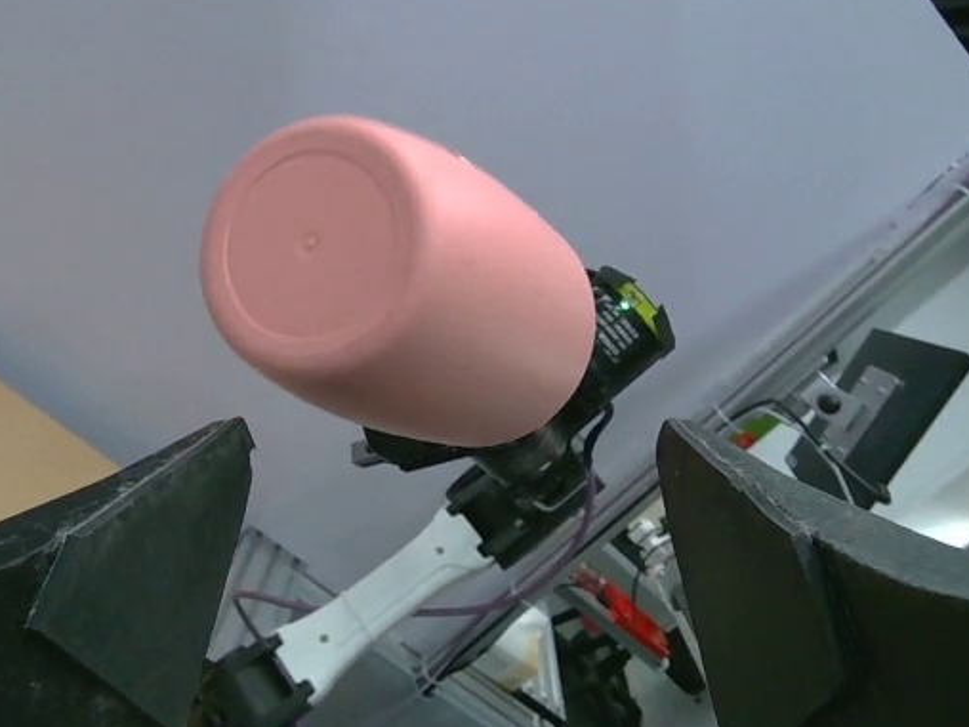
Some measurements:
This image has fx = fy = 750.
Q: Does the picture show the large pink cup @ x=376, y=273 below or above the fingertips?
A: above
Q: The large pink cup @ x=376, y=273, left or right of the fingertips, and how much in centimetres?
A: left by 1.7 centimeters
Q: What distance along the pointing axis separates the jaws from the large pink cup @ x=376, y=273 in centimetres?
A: 3.3 centimeters
